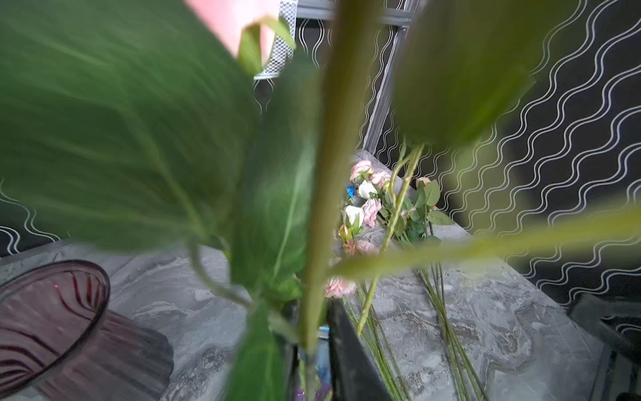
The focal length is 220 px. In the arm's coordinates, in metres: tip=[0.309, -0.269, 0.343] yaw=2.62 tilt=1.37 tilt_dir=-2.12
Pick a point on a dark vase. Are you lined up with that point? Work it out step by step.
Dark vase: pixel (98, 366)
Spot straight below the gripper: (316, 316)
Gap right in the image ~ -0.187 m
Gap up in the image ~ 0.026 m, ignoring height (the point only appears below the landing spot because of the viewpoint)
Image right, in the arm's axes = (cos(yaw), sin(yaw)) = (cos(2.62), sin(2.62)) = (-0.867, 0.498)
Image up, in the arm's axes = (-sin(yaw), cos(yaw)) = (-0.498, -0.867)
Move = gap right * image right + gap up * image up = -0.187 * (-0.867, 0.498) + 0.026 * (-0.498, -0.867) = (0.149, -0.116) m
Goal = tip + move = (0.309, -0.269) + (0.149, -0.116) = (0.458, -0.385) m
Distance to move = sqrt(0.149**2 + (-0.116)**2) = 0.189 m
Lined up (within 0.02 m)? 0.189 >= 0.02, so no
